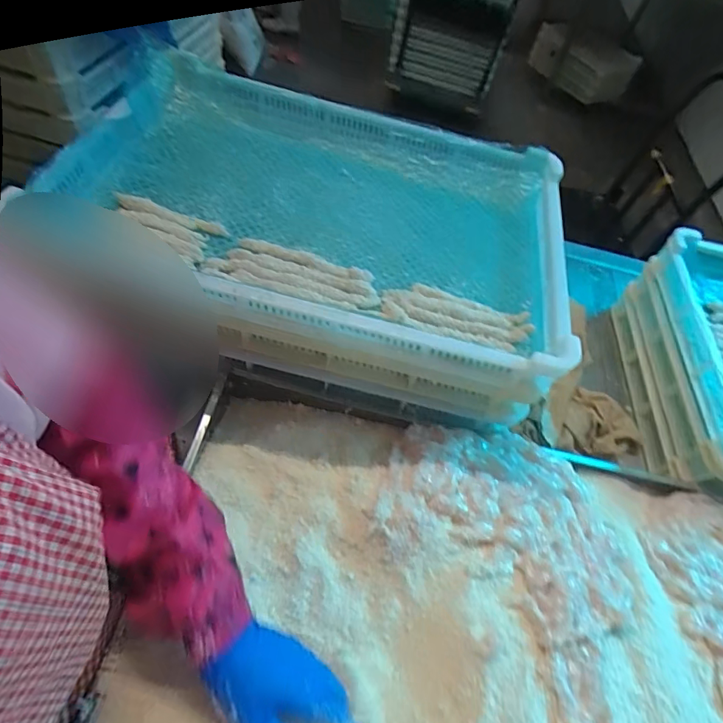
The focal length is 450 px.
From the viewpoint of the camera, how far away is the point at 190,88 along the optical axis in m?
0.67

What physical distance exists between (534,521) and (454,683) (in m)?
0.17

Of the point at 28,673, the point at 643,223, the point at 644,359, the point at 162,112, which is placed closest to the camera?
the point at 28,673

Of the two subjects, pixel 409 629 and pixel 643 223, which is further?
pixel 643 223

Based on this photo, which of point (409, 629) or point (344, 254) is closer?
point (409, 629)

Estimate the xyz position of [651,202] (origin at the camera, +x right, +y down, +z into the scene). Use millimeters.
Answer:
(1220, -667, 1896)

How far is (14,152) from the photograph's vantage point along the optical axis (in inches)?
34.59

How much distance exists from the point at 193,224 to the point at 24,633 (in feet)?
1.39

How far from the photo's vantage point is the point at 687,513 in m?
0.55

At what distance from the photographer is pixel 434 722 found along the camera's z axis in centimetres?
38.5

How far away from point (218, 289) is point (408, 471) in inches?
11.13

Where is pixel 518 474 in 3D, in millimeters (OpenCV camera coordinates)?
(180, 130, 517)

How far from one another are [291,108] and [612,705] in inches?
32.43

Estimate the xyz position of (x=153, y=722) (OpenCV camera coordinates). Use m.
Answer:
(-0.166, 0.288, 0.359)

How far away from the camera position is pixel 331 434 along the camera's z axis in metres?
0.56

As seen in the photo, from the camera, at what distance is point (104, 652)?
1.246ft

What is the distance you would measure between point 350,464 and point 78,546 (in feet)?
1.03

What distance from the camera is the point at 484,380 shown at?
491 mm

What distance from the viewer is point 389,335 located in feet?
1.55

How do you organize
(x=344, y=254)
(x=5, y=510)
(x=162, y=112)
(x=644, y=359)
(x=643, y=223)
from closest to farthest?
(x=5, y=510) < (x=344, y=254) < (x=162, y=112) < (x=644, y=359) < (x=643, y=223)

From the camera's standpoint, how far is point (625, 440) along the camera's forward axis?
67.1 cm

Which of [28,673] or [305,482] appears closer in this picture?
[28,673]

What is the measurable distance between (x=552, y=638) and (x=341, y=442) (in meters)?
0.29
